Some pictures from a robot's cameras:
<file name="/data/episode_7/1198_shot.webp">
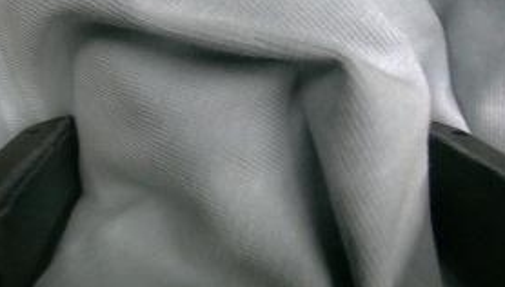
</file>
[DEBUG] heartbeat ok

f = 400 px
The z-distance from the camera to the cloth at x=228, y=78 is 7.9cm.
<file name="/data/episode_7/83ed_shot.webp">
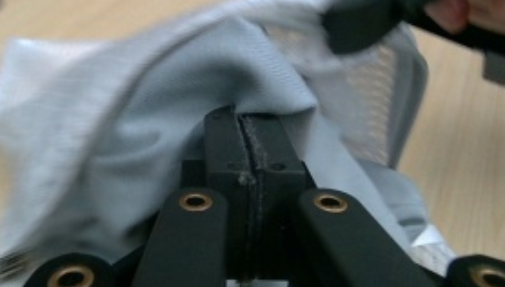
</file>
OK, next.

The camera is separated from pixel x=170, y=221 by 6.6cm.
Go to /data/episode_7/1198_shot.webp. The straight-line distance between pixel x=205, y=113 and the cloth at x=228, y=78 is 0.8cm.
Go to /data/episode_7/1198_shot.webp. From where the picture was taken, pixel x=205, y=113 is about 7.9cm away.
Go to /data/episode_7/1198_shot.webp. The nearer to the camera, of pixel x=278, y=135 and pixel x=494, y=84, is pixel x=278, y=135.
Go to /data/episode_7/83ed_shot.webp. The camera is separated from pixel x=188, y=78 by 9.6cm.
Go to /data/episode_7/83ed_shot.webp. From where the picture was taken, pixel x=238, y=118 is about 9.9cm away.
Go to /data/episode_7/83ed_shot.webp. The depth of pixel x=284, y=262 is 8.3cm.
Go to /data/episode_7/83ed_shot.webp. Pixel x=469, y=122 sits 34.0cm from the camera.
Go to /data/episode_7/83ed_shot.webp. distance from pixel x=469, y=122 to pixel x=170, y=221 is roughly 33.3cm
